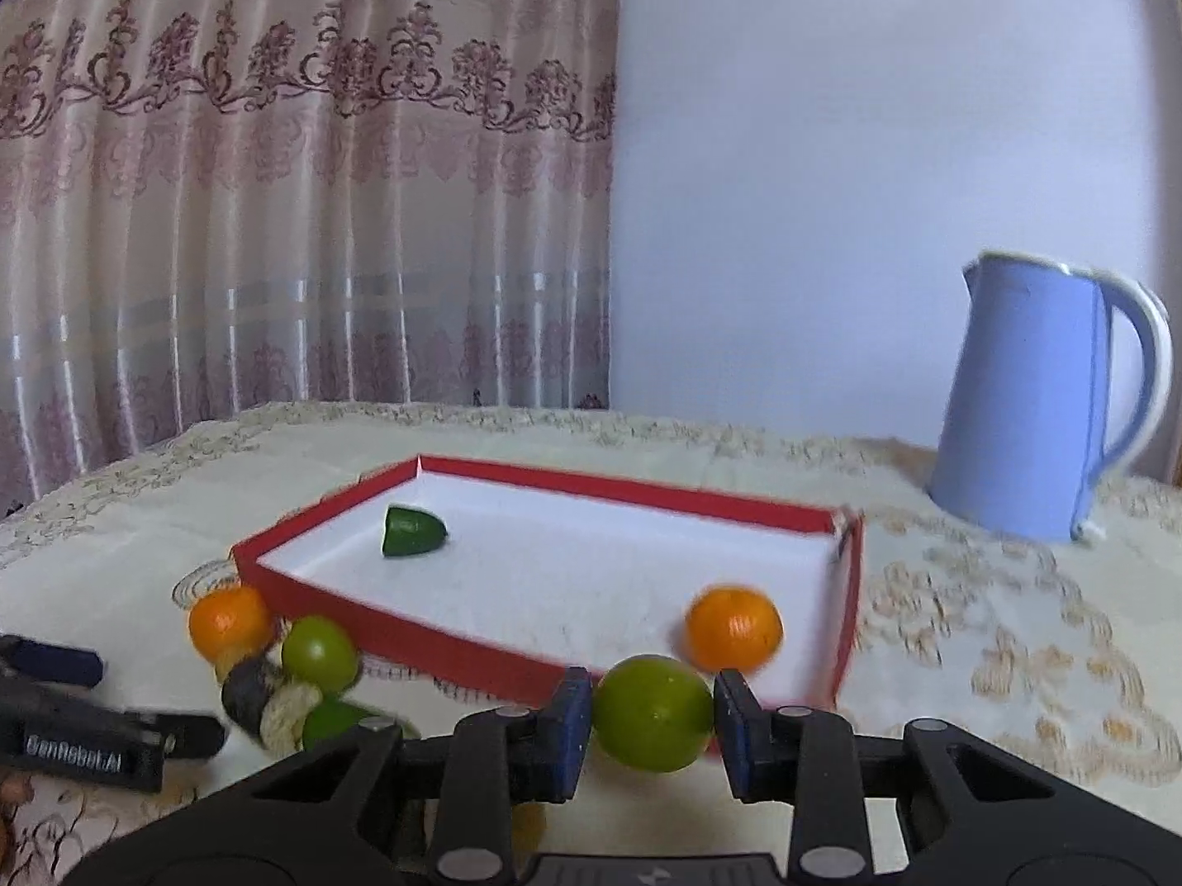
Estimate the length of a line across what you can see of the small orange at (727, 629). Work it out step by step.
Physical size ≈ 4.2 cm
Endpoints: (685, 628), (783, 631)
Size in the image = √((783 - 685)² + (631 - 628)²) = 98 px
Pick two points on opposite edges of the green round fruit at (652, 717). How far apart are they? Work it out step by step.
Physical size ≈ 2.8 cm
Endpoints: (652, 655), (652, 771)
Size in the image = 771 - 655 = 116 px
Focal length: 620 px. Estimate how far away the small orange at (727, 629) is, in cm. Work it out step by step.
Depth = focal length × physical size / size in the image = 620 × 4.2 / 98 = 26.6 cm
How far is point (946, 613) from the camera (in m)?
0.32
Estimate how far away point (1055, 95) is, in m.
0.66
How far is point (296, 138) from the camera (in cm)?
72.4
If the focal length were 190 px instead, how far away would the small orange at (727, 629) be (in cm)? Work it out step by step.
Depth = focal length × physical size / size in the image = 190 × 4.2 / 98 = 8.1 cm
